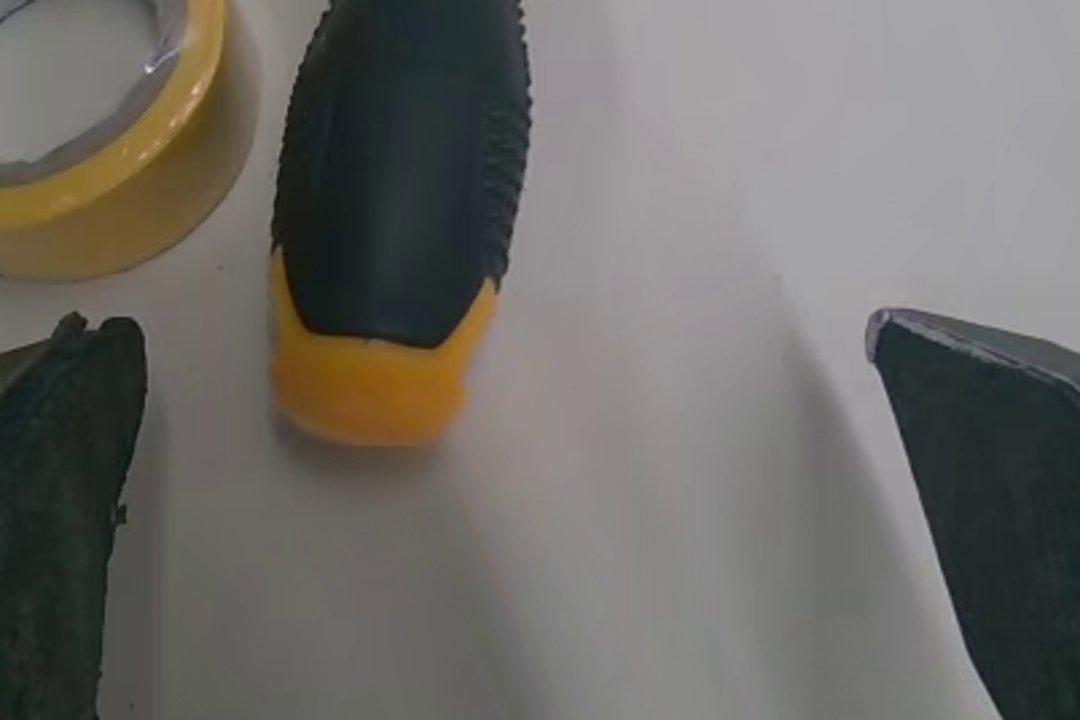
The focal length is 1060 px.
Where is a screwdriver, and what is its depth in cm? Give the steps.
Location: (412, 108)
Edge pixels: (331, 1), (522, 29)
Size in the image = √((522 - 331)² + (29 - 1)²) = 193 px
True size ≈ 1.9 cm
Distance from the camera = focal length × true size / size in the image = 1060 × 1.9 / 193 = 10.4 cm
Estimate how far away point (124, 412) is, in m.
0.095
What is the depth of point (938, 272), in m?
0.114
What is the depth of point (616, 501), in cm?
10.7
